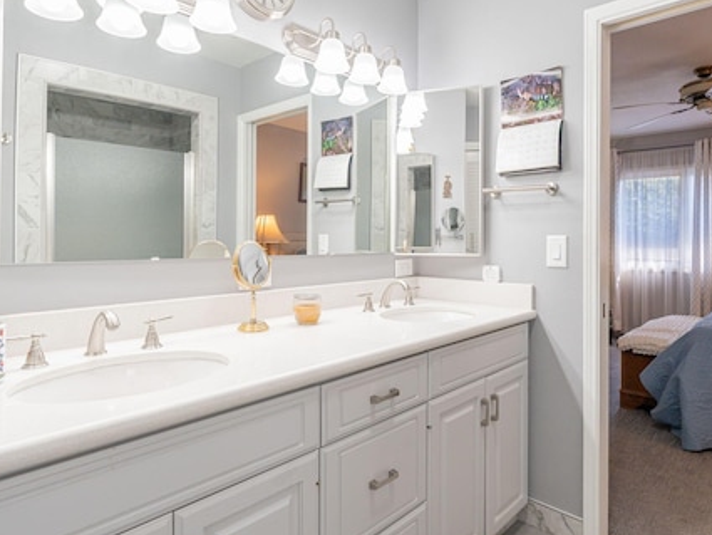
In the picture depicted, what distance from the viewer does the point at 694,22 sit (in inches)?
96.9

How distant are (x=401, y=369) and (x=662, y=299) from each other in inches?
210

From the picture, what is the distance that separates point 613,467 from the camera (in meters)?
2.42

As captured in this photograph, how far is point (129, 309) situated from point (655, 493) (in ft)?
7.70

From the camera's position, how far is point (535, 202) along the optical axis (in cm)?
192

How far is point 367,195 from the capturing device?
2.13 meters

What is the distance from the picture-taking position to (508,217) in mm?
2027

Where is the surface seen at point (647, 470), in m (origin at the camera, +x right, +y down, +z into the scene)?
(1.50, 1.03, 2.36)

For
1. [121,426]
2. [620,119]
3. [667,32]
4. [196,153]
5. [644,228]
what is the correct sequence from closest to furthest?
[121,426] < [196,153] < [667,32] < [620,119] < [644,228]

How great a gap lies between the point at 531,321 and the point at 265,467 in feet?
4.28

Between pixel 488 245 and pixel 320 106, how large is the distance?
3.11ft

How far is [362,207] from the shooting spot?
6.96 ft

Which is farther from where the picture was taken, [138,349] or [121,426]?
[138,349]

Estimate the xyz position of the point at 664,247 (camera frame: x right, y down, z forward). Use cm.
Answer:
(369, -24, 535)

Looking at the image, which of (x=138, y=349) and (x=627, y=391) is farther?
(x=627, y=391)

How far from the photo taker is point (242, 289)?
1.73 meters

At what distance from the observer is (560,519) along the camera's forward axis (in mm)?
1901

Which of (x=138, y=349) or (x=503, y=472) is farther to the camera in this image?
(x=503, y=472)

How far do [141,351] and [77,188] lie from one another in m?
0.49

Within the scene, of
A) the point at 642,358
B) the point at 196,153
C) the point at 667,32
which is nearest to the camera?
the point at 196,153

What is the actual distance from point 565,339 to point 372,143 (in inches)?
46.5

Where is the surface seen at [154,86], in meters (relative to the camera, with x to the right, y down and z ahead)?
(-0.61, -0.56, 1.50)

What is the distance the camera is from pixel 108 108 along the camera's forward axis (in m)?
1.43
